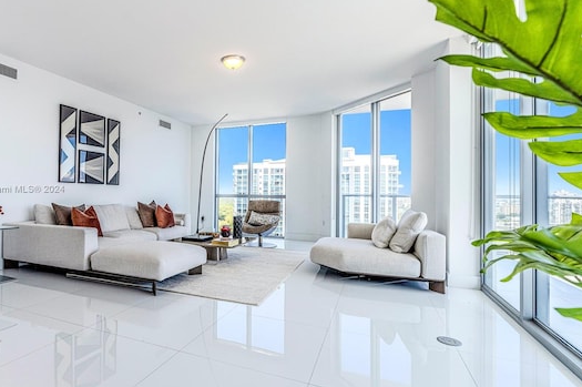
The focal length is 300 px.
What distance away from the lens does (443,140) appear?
11.9 feet

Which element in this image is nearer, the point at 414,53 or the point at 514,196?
the point at 514,196

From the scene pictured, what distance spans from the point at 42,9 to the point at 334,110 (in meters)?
4.82

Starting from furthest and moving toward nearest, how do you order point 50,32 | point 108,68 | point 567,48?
point 108,68 > point 50,32 > point 567,48

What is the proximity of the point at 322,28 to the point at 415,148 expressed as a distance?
224 centimetres

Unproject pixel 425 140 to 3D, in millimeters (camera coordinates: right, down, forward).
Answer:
(1878, -752, 4323)

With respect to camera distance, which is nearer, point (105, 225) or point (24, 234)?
point (24, 234)

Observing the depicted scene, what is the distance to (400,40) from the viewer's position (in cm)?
345

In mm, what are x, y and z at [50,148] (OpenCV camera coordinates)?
(-3512, -664, 4219)

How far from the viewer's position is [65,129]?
4395mm

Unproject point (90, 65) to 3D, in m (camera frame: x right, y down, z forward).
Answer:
(-2.75, -1.75, 3.97)

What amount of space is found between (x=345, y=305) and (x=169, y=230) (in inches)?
143

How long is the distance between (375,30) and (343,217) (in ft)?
12.2

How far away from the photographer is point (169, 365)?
5.87ft

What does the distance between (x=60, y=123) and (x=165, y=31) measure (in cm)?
250

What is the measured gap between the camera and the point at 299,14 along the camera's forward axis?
9.59 feet

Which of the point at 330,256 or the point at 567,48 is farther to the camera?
the point at 330,256

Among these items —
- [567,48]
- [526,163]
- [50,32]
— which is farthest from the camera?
[50,32]

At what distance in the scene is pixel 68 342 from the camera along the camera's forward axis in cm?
200

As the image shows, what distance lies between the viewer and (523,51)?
16.9 inches

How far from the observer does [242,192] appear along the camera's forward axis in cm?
733

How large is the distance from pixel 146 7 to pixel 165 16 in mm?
186

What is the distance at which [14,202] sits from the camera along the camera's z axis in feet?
12.4
